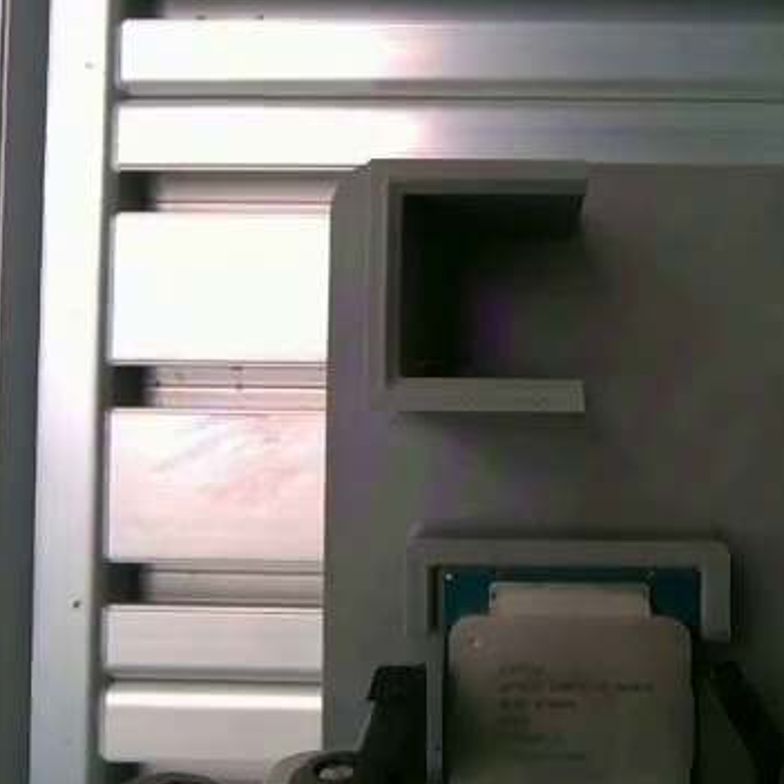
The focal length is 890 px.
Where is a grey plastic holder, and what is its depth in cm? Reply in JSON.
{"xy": [441, 215], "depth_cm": 15.0}
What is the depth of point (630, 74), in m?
0.18
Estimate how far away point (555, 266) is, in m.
0.17
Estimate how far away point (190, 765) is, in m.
0.18
